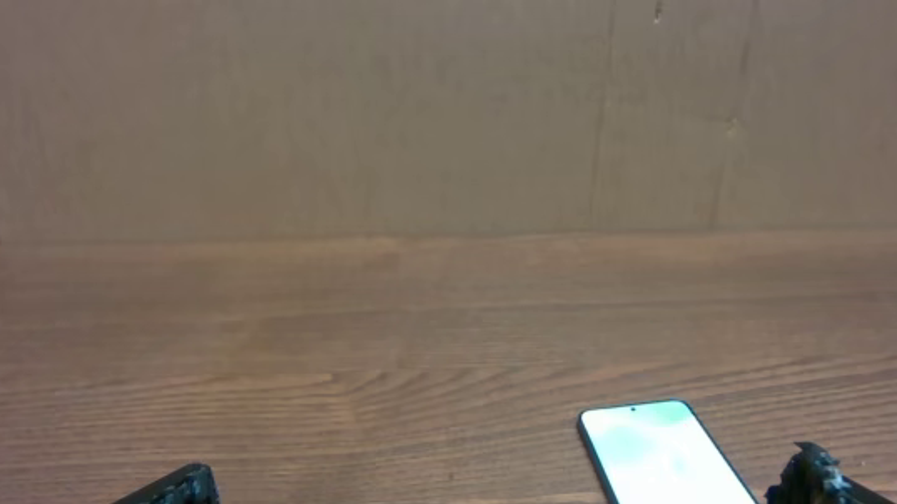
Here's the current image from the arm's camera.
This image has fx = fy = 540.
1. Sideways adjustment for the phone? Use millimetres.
104 mm to the right.
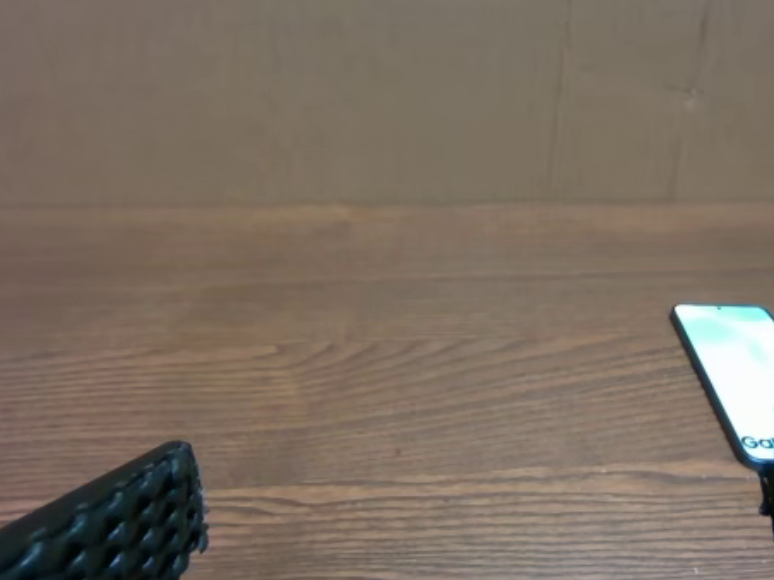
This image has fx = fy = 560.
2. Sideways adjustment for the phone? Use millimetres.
189 mm to the right.
